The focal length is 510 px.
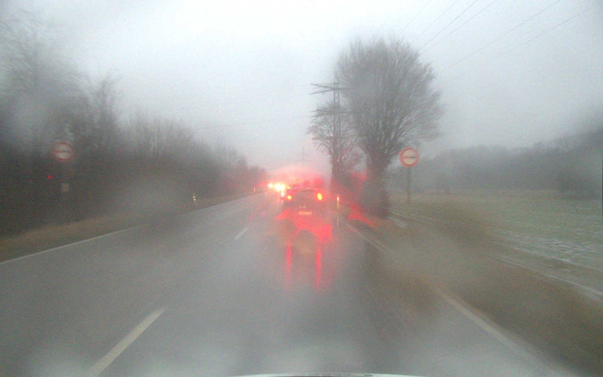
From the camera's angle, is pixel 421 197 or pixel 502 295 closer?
pixel 502 295

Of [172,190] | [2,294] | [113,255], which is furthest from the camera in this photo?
[172,190]

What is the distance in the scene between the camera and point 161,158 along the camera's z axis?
145 ft

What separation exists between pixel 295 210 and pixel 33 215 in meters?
9.90

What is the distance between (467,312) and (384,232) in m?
10.0

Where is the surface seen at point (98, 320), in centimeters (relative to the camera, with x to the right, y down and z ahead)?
(-237, 147, 578)

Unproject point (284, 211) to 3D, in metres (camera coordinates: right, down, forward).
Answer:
(-0.81, 0.89, 18.27)

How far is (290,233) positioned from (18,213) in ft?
31.8

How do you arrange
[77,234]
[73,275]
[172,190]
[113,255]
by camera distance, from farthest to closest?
[172,190] > [77,234] > [113,255] > [73,275]

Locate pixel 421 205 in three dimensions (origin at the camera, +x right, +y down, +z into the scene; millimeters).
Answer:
(3520, 572, 15456)

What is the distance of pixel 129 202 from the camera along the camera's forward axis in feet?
98.0

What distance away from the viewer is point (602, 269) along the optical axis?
1900 centimetres

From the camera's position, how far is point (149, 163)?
43.2 metres

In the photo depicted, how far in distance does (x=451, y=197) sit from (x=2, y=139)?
51.4 ft

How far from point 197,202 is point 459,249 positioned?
2393cm

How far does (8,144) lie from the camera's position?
18647 mm

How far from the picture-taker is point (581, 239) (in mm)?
31284

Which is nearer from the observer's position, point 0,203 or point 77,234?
point 77,234

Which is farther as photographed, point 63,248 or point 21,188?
point 21,188

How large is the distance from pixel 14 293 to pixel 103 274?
1.63 metres

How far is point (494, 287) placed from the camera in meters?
7.80

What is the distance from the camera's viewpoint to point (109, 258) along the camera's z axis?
10.5 metres

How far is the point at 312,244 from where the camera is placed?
18.2 metres
